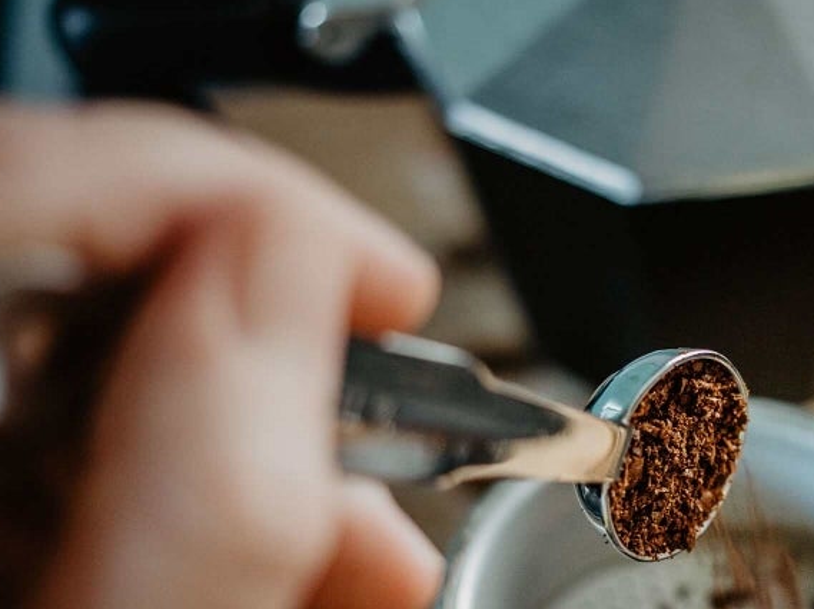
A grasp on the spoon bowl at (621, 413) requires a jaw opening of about 0.026 m.
